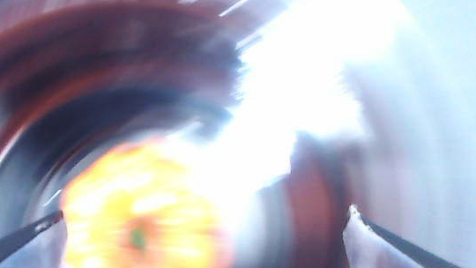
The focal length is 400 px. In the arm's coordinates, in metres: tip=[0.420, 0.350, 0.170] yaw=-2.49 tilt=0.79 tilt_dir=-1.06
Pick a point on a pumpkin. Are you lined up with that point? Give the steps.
Pumpkin: at (143, 229)
Where the gripper would land if lowered straight down: (191, 243)
Offset right in the image ~ -0.021 m
Offset up in the image ~ 0.005 m
Image right, in the arm's axes = (cos(yaw), sin(yaw)) = (cos(-2.49), sin(-2.49)) = (-0.795, -0.606)
Image up, in the arm's axes = (-sin(yaw), cos(yaw)) = (0.606, -0.795)
Move = offset right * image right + offset up * image up = -0.021 * (-0.795, -0.606) + 0.005 * (0.606, -0.795) = (0.020, 0.009) m
New position = tip + move = (0.420, 0.350) + (0.020, 0.009) = (0.440, 0.359) m
Distance to move = sqrt(0.020**2 + 0.009**2) = 0.022 m
Lined up (within 0.02 m)? 0.022 >= 0.02, so no
